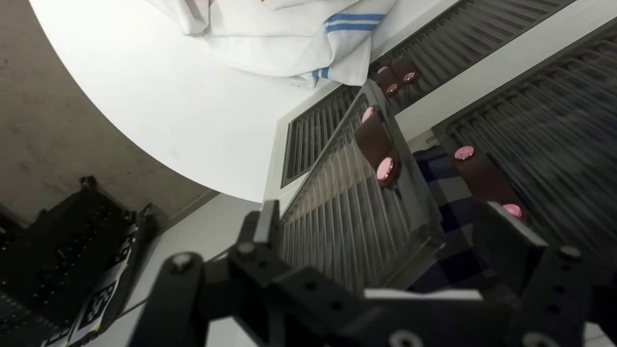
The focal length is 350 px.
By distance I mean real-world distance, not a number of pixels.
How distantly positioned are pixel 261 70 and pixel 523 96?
1.269 feet

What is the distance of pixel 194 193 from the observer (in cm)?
174.6

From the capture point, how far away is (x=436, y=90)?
15.62 inches

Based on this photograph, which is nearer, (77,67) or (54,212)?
(77,67)

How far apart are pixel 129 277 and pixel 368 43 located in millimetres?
1471

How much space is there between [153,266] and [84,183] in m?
0.56

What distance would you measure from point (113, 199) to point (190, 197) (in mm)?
383

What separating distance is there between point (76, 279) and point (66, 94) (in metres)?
0.76

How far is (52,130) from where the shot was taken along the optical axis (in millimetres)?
1542

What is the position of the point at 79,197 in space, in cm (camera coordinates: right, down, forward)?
(-105.3, 10.9, 162.8)

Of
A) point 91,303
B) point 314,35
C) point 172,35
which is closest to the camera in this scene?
point 314,35

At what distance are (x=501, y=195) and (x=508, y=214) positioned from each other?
0.12m

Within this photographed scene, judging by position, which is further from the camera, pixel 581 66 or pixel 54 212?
pixel 54 212

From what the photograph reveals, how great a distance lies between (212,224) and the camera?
1.44 m

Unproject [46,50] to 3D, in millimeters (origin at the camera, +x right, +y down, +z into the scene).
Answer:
(-993, -468, 1346)

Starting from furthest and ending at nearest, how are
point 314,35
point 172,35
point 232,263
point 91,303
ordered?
point 91,303
point 172,35
point 314,35
point 232,263

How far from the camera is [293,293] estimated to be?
88 mm

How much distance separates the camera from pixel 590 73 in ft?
0.94

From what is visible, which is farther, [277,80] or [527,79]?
[277,80]

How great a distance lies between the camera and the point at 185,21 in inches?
20.79

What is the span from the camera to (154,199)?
176.3 centimetres

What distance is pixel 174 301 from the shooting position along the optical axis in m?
0.09

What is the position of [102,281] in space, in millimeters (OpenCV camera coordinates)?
(-943, 496, 1623)
